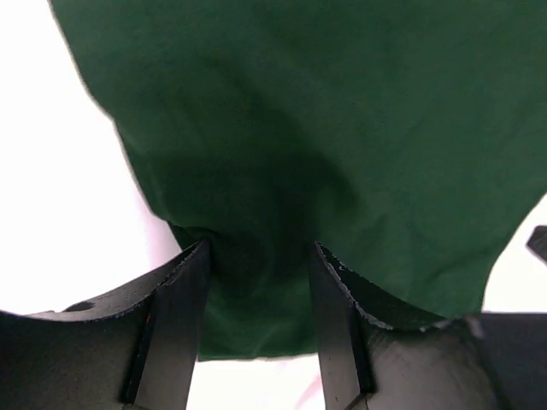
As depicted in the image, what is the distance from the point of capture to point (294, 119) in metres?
0.135

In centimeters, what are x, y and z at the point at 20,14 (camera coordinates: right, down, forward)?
(-7.8, -6.0, 10.3)

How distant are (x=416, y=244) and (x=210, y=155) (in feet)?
0.392

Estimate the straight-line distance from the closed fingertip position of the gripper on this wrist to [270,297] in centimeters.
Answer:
2.8

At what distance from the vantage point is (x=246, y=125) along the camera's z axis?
13.3 cm

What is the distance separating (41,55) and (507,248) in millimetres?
269

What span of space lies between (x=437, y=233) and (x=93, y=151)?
6.66 inches

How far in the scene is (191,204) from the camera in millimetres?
136

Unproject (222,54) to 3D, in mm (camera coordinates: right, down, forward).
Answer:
(-18, -56, 121)

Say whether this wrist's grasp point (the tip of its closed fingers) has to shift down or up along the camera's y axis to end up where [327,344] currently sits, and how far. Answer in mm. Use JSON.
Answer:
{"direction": "down", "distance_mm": 23}

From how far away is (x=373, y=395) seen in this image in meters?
0.063

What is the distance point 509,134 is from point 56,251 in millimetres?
223

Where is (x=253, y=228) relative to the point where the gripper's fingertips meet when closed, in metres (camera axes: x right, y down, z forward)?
(-0.002, -0.008, -0.004)

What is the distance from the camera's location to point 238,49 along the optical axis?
12.2 cm

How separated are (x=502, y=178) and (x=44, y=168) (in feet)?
0.717

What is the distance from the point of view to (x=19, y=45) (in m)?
0.106

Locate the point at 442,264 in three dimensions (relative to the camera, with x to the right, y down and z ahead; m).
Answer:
(0.097, 0.032, 0.189)

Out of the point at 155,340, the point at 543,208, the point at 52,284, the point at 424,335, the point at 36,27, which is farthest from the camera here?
the point at 543,208

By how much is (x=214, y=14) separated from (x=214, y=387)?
0.590 ft

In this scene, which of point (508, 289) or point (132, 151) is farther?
point (508, 289)

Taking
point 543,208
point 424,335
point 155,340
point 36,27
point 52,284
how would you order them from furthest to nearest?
point 543,208 > point 52,284 > point 36,27 > point 155,340 > point 424,335

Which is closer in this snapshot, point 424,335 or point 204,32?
point 424,335

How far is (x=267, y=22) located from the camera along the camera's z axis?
0.122 meters

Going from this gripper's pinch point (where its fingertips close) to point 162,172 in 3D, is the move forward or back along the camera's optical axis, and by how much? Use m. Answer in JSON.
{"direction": "back", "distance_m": 0.020}

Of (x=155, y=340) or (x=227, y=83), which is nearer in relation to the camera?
(x=155, y=340)

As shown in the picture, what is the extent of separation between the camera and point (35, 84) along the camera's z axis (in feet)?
0.362

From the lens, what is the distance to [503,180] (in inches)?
7.19
